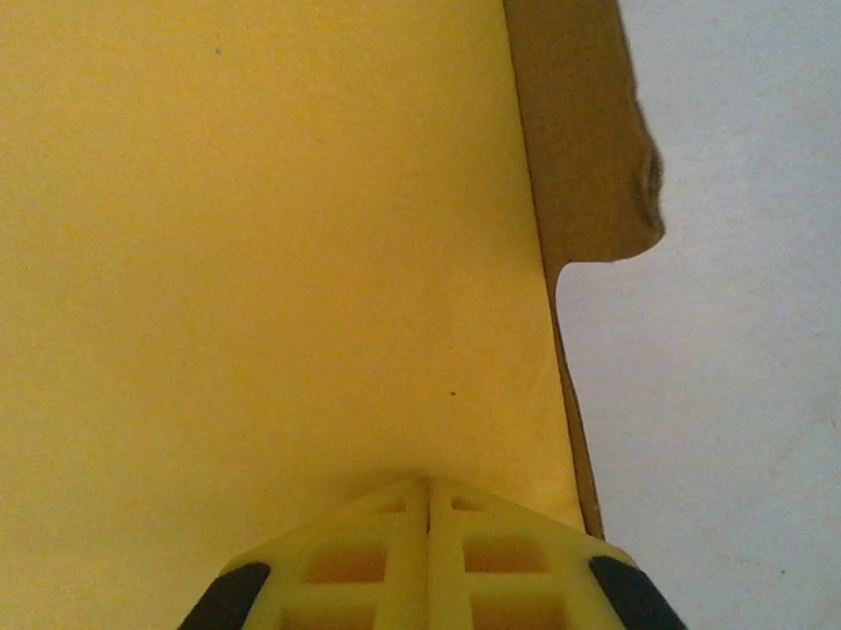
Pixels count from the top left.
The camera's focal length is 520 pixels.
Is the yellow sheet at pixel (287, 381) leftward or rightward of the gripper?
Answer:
left
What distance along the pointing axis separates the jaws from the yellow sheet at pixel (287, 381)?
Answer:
roughly 12 mm
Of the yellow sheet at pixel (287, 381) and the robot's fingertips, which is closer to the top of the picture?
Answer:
the yellow sheet at pixel (287, 381)
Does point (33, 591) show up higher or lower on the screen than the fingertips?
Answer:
lower
